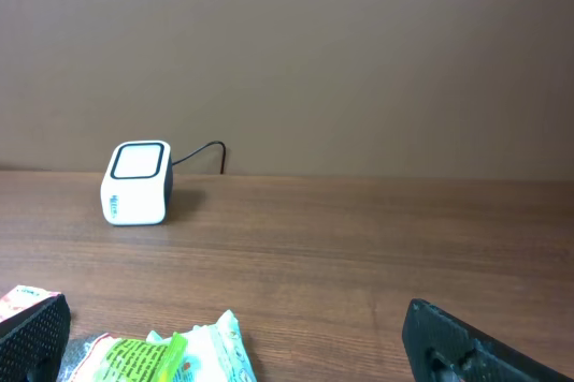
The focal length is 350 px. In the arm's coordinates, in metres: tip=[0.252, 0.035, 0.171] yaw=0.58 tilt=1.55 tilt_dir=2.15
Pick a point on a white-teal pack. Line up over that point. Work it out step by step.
White-teal pack: at (214, 358)
Spot straight below the gripper: below the picture
Gap right in the picture ≈ -0.022 m
Gap up in the picture ≈ 0.105 m
Picture right, in the arm's axes = (cos(yaw), sin(yaw)) = (cos(0.58), sin(0.58)) = (0.836, 0.548)
Picture up, in the arm's axes = (-sin(yaw), cos(yaw)) = (-0.548, 0.836)
Move = gap right · picture right + gap up · picture up = -0.022 · (0.836, 0.548) + 0.105 · (-0.548, 0.836) = (-0.076, 0.076) m
Target = tip + move = (0.252, 0.035) + (-0.076, 0.076) = (0.176, 0.111) m
Distance to move = √((-0.076)² + 0.076²) = 0.107 m
Already lined up (within 0.02 m)? 0.107 ≥ 0.02, so no
